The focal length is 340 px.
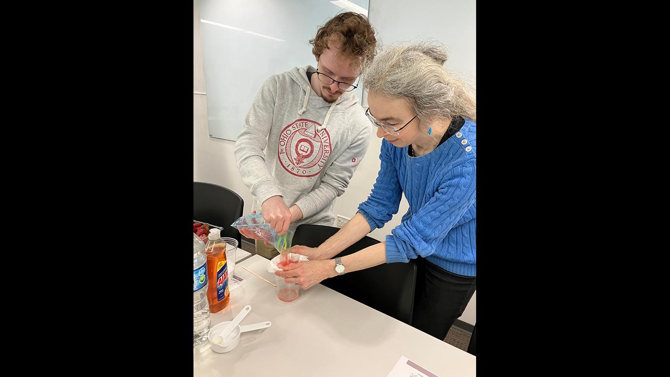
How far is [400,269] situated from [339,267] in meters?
0.25

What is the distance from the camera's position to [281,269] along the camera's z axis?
1021mm

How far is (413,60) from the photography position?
3.10 feet

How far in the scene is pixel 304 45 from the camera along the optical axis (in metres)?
2.52

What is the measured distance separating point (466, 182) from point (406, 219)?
448 millimetres

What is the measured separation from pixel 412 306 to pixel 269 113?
0.92 m

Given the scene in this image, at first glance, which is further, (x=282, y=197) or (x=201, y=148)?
(x=201, y=148)

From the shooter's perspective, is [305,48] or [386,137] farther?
[305,48]

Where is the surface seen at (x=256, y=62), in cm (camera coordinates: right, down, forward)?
(-66, -106, 286)

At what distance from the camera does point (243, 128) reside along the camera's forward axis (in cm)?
140

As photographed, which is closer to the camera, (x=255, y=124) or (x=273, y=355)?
(x=273, y=355)

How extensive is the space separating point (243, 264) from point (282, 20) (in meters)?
2.01

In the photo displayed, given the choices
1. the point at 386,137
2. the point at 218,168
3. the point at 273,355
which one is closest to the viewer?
the point at 273,355

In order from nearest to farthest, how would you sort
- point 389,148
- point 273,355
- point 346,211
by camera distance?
point 273,355, point 389,148, point 346,211

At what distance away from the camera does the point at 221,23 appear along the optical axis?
9.75 feet

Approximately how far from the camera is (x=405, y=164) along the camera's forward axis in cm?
117

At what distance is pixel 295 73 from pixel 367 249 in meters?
0.81

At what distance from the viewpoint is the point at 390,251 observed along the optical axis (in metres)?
1.02

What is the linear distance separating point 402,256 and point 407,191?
0.26 metres

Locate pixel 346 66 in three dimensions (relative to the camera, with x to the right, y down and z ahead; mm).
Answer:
(40, -420, 1167)

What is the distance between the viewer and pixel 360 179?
2.37 metres

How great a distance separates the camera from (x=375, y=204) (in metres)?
1.27

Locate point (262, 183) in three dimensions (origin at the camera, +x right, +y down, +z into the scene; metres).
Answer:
(-0.27, -0.02, 1.28)
